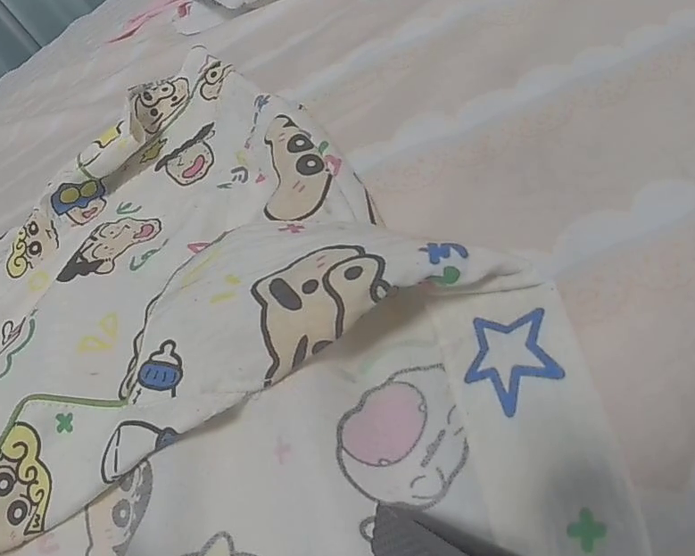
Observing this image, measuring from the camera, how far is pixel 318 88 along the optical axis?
0.242 metres

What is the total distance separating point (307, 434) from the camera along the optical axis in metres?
0.119

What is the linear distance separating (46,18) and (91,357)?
1465mm

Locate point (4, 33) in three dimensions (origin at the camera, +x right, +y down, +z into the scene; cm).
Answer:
(-98.0, -80.2, 105.4)

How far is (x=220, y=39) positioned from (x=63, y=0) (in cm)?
120.7

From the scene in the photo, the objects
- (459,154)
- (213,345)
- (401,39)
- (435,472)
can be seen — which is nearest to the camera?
(435,472)

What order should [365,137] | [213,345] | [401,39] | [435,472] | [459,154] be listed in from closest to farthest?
[435,472] → [213,345] → [459,154] → [365,137] → [401,39]

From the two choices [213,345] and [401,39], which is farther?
[401,39]

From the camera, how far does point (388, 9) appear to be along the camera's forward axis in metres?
0.274

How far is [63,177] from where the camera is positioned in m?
0.240

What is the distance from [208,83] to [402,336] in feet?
0.764

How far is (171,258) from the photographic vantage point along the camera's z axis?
0.184 meters

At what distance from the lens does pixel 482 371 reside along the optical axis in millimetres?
119

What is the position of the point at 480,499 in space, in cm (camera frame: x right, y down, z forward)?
(3.2, 4.7, 10.2)

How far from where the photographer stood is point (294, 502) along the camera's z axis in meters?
0.110

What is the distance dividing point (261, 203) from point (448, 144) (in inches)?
3.04

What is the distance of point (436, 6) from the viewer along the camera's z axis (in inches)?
9.96

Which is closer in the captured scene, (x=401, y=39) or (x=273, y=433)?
(x=273, y=433)

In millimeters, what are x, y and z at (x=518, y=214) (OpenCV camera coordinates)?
(57, -20, 161)

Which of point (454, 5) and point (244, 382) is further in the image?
point (454, 5)

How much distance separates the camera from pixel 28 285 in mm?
226

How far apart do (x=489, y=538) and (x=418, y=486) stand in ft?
0.067
